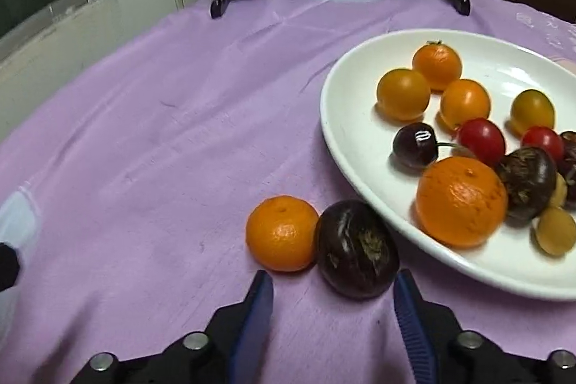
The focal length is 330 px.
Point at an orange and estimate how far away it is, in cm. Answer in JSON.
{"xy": [281, 233], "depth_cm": 14.2}
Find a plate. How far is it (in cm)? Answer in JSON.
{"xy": [338, 145], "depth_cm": 16.6}
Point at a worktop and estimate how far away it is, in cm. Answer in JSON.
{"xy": [135, 145], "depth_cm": 22.2}
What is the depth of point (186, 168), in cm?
20.3
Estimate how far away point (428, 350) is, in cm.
7.7
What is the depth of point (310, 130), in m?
0.226
